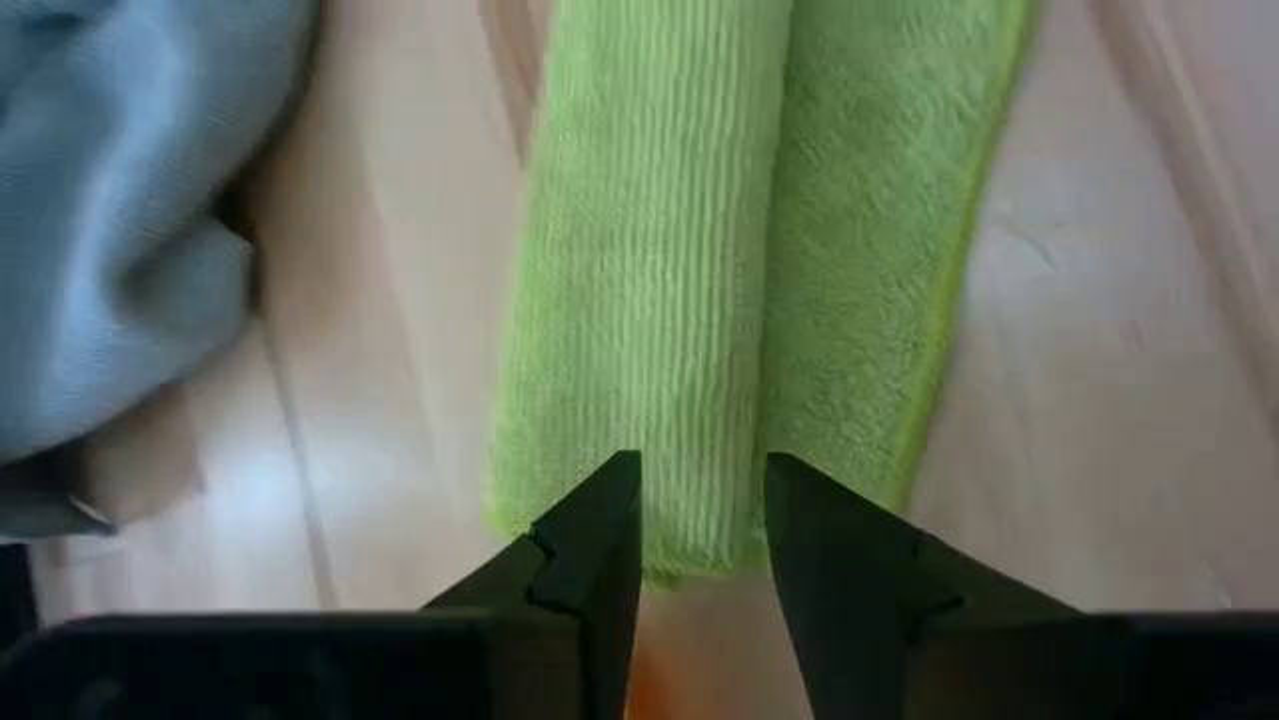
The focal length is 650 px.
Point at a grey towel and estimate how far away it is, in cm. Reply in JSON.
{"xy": [144, 81], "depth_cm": 16.2}
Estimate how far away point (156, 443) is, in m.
0.203
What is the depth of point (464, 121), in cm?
15.8
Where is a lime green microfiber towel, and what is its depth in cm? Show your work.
Position in the image: (766, 139)
Edges: (523, 236), (951, 307)
Size in the image = sqrt((951 - 523)**2 + (307 - 236)**2) = 434 px
True size ~ 8.3 cm
Distance = focal length * true size / size in the image = 650 * 8.3 / 434 = 12.4 cm
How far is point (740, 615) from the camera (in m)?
0.133
